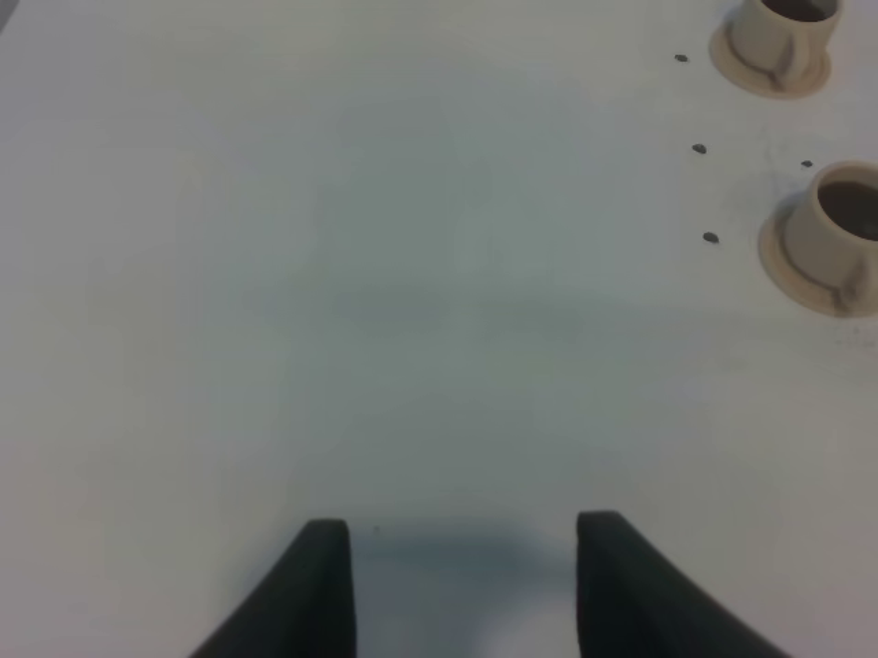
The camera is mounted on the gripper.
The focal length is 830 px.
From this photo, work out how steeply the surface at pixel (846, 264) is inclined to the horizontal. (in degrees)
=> Approx. 89 deg.
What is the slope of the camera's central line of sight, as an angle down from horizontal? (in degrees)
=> Approx. 55 deg.
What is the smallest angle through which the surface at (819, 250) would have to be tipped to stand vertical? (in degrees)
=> Approx. 2 deg.
